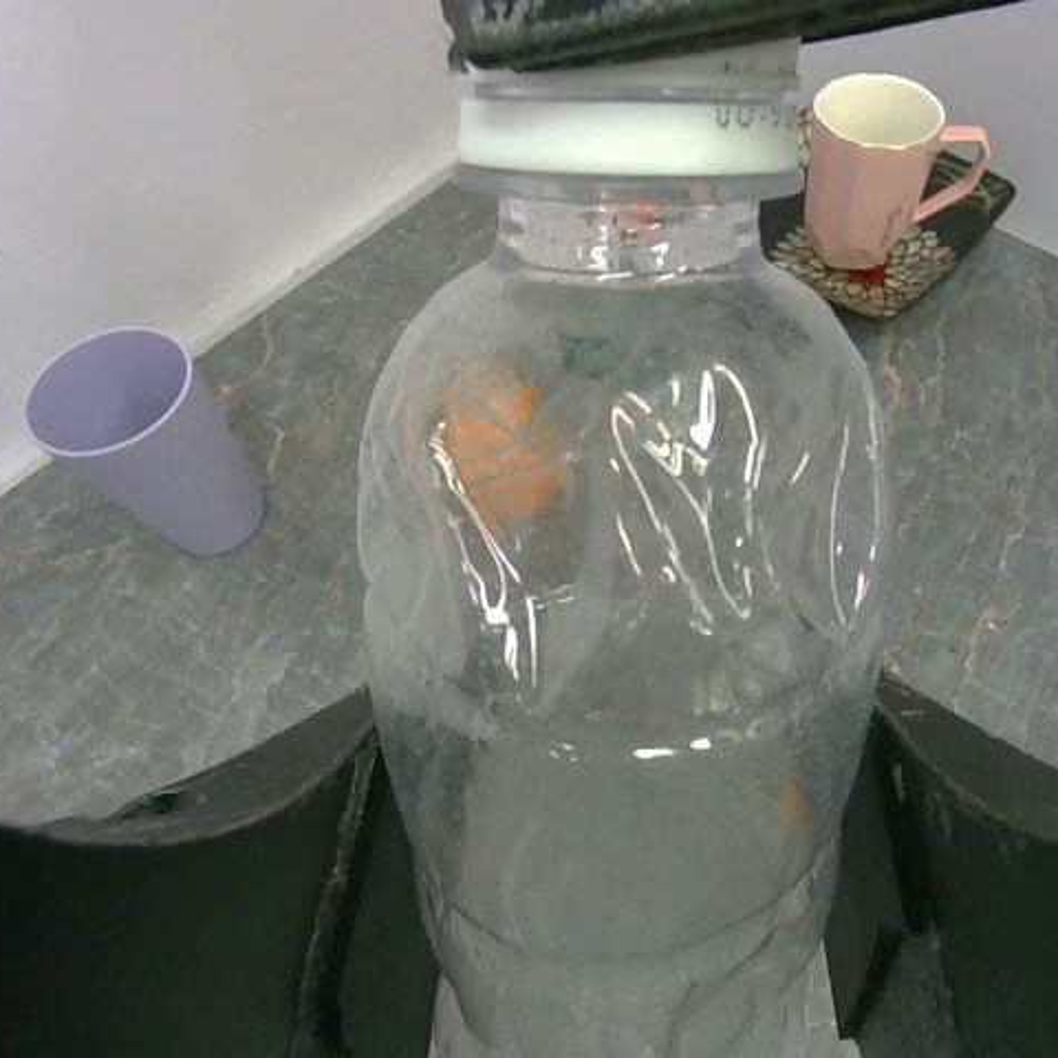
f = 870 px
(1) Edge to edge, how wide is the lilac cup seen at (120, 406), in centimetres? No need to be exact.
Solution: 8 cm
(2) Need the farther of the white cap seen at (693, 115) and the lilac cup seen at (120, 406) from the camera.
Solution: The lilac cup
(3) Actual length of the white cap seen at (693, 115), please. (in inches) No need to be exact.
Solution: 1 in
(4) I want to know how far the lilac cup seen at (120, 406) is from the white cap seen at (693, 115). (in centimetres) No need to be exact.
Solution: 53 cm
